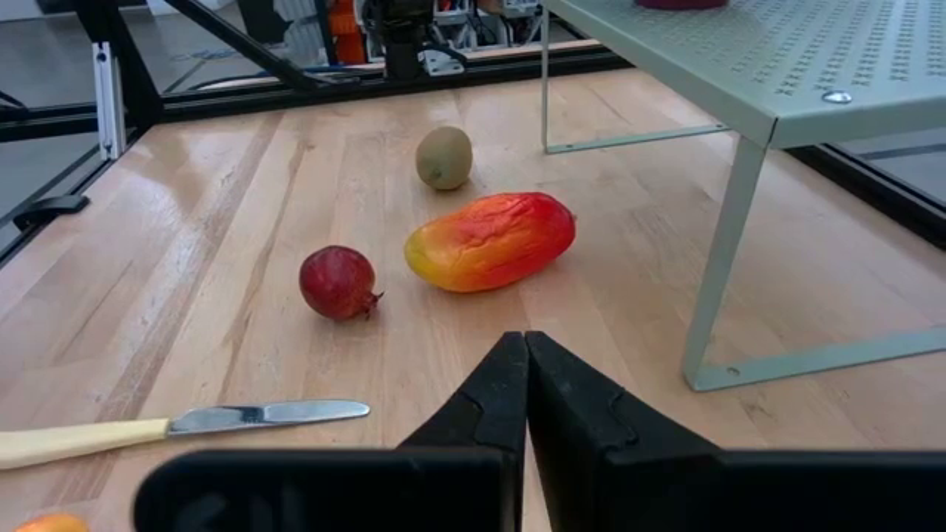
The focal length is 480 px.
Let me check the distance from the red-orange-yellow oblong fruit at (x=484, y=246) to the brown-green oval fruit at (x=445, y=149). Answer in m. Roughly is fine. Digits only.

0.16

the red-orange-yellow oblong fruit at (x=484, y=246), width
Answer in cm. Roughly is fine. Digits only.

6

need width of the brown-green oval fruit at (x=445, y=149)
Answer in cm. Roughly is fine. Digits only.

5

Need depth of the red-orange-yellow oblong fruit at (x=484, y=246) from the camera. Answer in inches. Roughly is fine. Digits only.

12

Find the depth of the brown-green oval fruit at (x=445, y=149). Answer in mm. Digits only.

434

